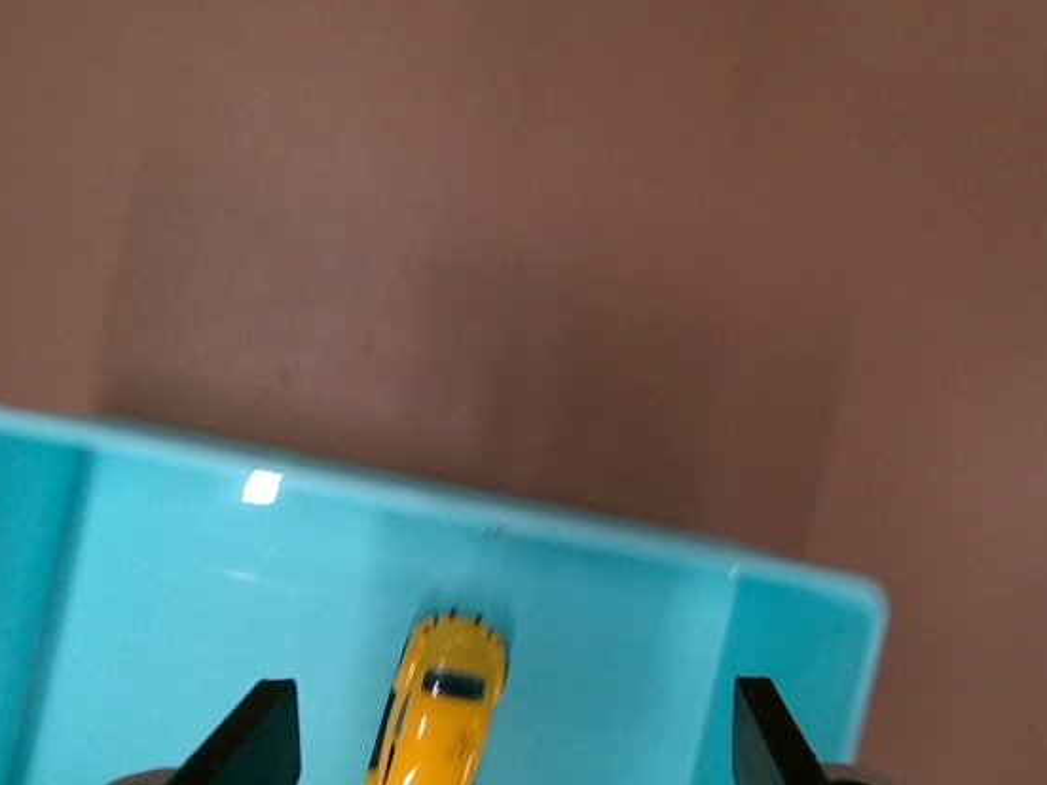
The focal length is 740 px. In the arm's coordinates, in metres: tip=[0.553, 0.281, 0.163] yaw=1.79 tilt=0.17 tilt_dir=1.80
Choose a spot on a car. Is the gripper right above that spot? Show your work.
Car: pixel (450, 681)
Where the gripper would land: (479, 524)
Offset right in the image: about -0.016 m
Offset up in the image: about -0.056 m
Image right, in the arm's axes = (cos(yaw), sin(yaw)) = (cos(1.79), sin(1.79)) = (-0.217, 0.976)
Image up, in the arm's axes = (-sin(yaw), cos(yaw)) = (-0.976, -0.217)
Move = offset right * image right + offset up * image up = -0.016 * (-0.217, 0.976) + (-0.056) * (-0.976, -0.217) = (0.058, -0.003) m
Target = tip + move = (0.553, 0.281) + (0.058, -0.003) = (0.611, 0.278) m
Length of the move = sqrt(0.058^2 + (-0.003)^2) = 0.058 m
Lined up (within 0.02 m)? 0.058 >= 0.02, so no
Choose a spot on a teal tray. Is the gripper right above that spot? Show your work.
Teal tray: pixel (137, 575)
Where the gripper would land: (479, 524)
Offset right in the image: about -0.142 m
Offset up in the image: about -0.013 m
Image right, in the arm's axes = (cos(yaw), sin(yaw)) = (cos(1.79), sin(1.79)) = (-0.217, 0.976)
Image up, in the arm's axes = (-sin(yaw), cos(yaw)) = (-0.976, -0.217)
Move = offset right * image right + offset up * image up = -0.142 * (-0.217, 0.976) + (-0.013) * (-0.976, -0.217) = (0.044, -0.136) m
Target = tip + move = (0.553, 0.281) + (0.044, -0.136) = (0.597, 0.145) m
Length of the move = sqrt(0.044^2 + (-0.136)^2) = 0.143 m
Lined up (within 0.02 m)? 0.143 >= 0.02, so no
